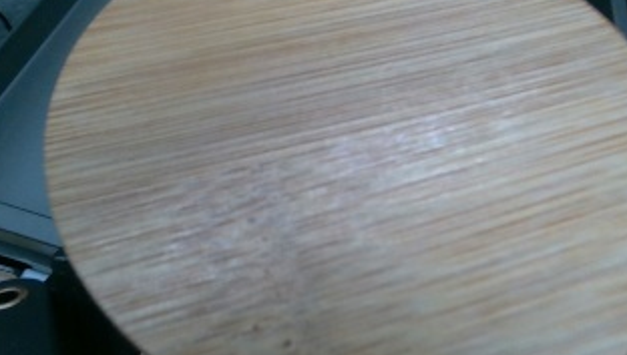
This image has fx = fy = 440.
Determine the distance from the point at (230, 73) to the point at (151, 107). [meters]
0.012 meters

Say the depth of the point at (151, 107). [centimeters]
5.9 centimeters

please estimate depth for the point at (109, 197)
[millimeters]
53 millimeters

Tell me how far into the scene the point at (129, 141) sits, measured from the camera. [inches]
2.2 inches

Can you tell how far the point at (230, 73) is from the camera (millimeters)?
62 millimeters

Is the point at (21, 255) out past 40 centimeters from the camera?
no

